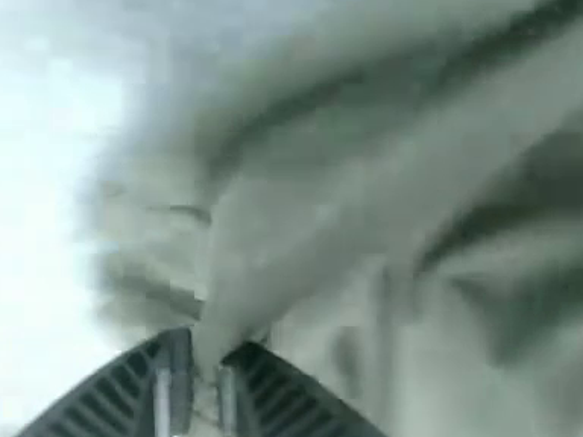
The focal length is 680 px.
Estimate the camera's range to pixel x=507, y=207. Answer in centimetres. About 17.9cm
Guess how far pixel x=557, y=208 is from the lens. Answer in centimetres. About 17.7cm
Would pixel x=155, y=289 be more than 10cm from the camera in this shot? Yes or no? Yes
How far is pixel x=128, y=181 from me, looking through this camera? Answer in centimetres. About 18.8cm
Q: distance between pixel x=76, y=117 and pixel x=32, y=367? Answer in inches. About 3.3in
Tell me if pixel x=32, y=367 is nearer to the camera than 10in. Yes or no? Yes
